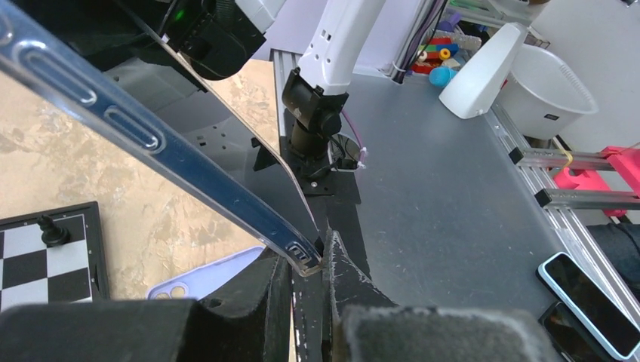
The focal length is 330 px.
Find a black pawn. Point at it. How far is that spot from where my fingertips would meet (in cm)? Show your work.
Where the fingertips would meet: at (307, 237), depth ≈ 14.8 cm
Black pawn: at (56, 237), depth ≈ 35.2 cm
Ahead = object depth − fingertip depth = 35.2 − 14.8 = 20.4 cm
Right of the fingertips ≈ -28.7 cm
Down from the fingertips ≈ 3.4 cm
Straight-line distance = √(ahead² + right² + down²) = √(20.4² + (-28.7)² + 3.4²) = 35.4 cm
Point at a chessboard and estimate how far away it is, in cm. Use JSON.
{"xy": [47, 273], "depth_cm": 33.8}
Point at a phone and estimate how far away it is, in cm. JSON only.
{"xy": [614, 331], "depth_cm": 47.4}
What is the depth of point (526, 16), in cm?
124.4
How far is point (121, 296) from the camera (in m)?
0.361
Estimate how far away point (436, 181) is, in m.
0.607
